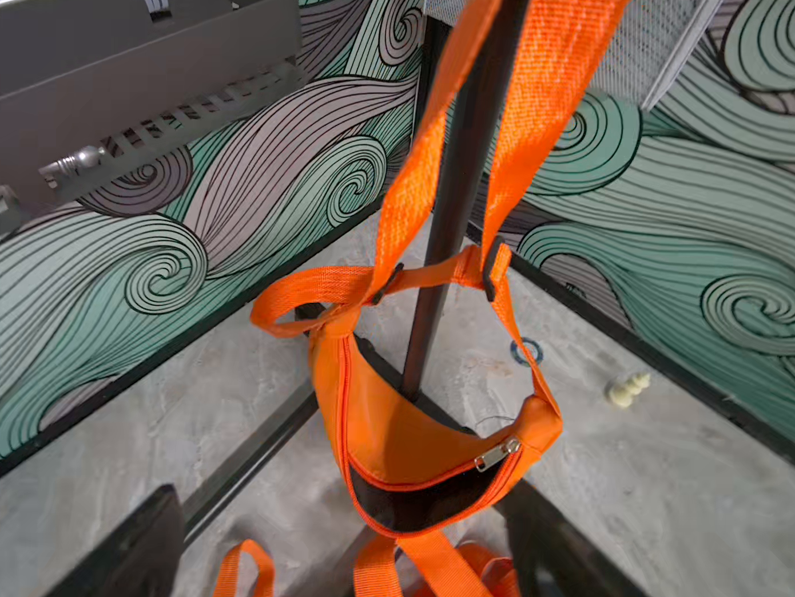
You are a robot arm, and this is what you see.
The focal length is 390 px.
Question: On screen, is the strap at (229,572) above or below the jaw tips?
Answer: below

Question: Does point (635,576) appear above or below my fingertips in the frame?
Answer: below

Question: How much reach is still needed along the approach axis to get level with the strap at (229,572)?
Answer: 15.1cm

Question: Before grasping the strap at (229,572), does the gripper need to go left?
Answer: yes

